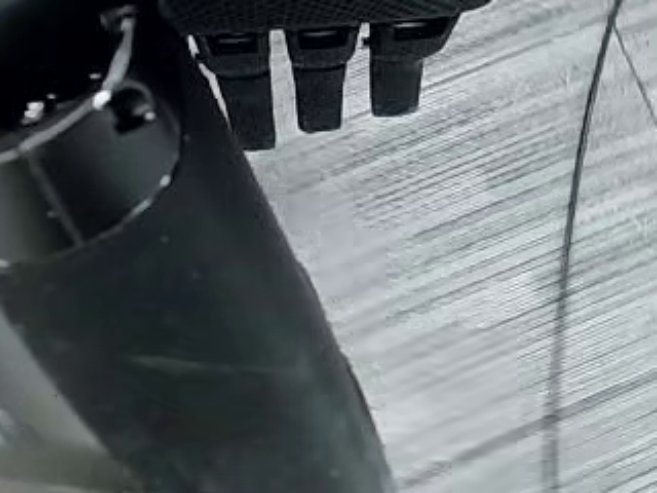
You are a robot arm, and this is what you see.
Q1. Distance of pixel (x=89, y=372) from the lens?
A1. 3.5 inches.

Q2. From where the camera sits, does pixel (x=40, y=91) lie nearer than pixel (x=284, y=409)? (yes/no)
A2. Yes

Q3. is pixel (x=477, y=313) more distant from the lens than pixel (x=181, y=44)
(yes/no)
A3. Yes

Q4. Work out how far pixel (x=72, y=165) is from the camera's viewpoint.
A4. 2.8 inches from the camera.

